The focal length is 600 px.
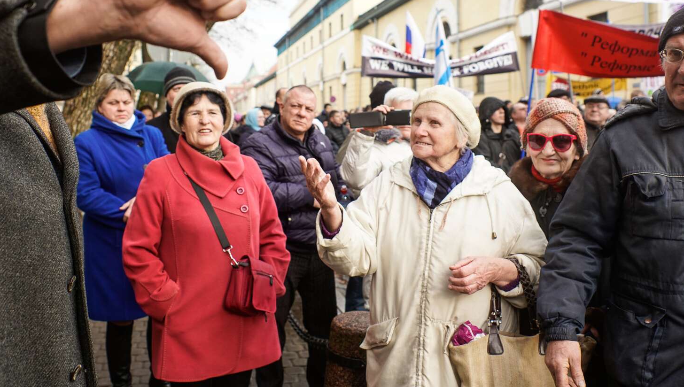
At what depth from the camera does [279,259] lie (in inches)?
135

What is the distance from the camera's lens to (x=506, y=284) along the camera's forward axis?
2.58m

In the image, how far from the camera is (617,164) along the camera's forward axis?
7.78 ft

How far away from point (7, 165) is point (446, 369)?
6.17ft

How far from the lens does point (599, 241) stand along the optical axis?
2413 mm

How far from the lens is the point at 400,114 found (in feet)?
14.2

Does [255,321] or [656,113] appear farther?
[255,321]

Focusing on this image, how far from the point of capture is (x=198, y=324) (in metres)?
3.02

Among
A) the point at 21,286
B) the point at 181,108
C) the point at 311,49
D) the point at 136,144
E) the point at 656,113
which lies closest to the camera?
the point at 21,286

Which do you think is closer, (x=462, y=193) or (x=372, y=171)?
(x=462, y=193)

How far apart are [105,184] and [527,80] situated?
55.3 ft

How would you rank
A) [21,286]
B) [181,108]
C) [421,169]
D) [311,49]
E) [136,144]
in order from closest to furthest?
[21,286]
[421,169]
[181,108]
[136,144]
[311,49]

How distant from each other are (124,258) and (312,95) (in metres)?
1.91

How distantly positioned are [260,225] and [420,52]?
9.38m

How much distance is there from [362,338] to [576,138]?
150 cm

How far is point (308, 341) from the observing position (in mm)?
4159

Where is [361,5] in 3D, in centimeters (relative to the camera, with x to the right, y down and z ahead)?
(133, -1265, 4013)

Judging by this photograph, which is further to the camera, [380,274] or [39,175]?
[380,274]

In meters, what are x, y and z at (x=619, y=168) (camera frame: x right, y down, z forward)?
(1.08, -0.10, 2.36)

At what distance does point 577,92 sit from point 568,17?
4042mm

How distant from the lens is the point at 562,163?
310 centimetres

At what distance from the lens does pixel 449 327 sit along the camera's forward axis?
2.57m

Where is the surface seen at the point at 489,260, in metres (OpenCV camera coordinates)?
(0.61, 0.28, 2.51)
